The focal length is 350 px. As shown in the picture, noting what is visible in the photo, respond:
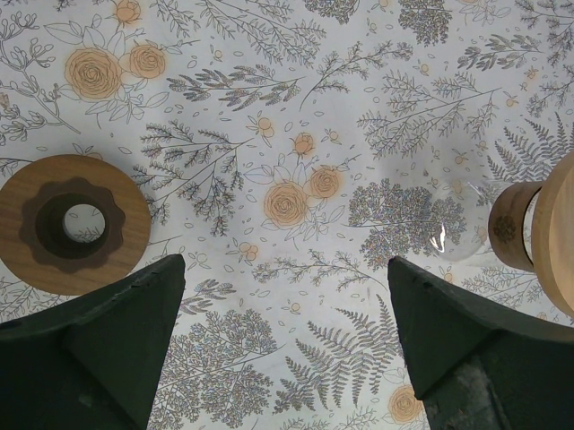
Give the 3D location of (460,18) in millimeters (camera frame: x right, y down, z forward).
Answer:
(172, -200, 345)

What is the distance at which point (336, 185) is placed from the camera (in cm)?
32.0

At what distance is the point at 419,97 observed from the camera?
1.106ft

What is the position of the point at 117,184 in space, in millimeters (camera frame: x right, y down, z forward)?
(-122, -25, 249)

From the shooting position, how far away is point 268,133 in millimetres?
302

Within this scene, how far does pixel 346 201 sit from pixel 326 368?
0.518ft

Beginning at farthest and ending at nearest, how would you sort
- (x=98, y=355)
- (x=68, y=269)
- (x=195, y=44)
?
(x=195, y=44) → (x=68, y=269) → (x=98, y=355)

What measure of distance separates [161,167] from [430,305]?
0.779ft

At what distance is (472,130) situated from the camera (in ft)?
1.163

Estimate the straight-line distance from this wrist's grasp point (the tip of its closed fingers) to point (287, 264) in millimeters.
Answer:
164

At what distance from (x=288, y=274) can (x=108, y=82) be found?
0.699ft

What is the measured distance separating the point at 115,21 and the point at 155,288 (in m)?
0.246

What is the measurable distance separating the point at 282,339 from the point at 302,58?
25.0cm

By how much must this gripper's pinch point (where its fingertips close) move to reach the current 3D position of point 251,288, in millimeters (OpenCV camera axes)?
(-30, 42, 155)

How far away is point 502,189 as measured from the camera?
1.206ft

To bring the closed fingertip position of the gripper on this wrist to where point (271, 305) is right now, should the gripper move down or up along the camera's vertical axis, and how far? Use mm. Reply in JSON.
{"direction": "down", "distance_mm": 57}

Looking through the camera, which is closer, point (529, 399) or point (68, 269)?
point (529, 399)

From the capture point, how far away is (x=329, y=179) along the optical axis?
31.8 cm

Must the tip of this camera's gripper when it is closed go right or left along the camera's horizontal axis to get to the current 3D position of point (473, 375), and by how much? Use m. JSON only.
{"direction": "right", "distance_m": 0.045}

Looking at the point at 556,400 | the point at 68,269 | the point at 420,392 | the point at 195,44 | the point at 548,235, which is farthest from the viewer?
the point at 195,44

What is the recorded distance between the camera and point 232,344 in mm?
303

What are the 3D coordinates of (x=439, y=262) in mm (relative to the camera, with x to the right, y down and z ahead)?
(153, 44, 352)

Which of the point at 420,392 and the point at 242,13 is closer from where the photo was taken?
the point at 420,392

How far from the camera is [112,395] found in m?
0.090

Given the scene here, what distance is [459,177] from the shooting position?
35.3cm

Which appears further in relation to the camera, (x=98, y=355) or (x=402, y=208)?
(x=402, y=208)

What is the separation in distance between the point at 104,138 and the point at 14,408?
0.812ft
